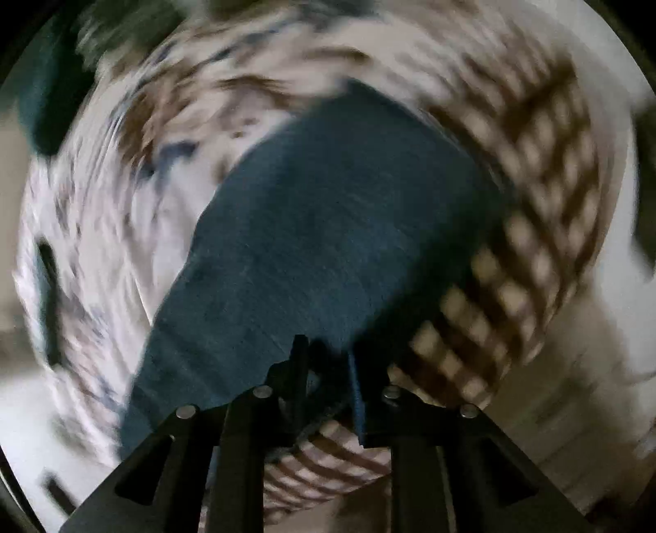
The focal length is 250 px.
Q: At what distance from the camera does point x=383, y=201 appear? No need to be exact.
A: about 116 millimeters
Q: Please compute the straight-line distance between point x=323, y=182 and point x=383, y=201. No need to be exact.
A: about 35 millimeters
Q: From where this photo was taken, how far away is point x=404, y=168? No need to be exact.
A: about 114 millimeters
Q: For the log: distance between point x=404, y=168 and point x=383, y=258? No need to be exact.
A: about 48 millimeters
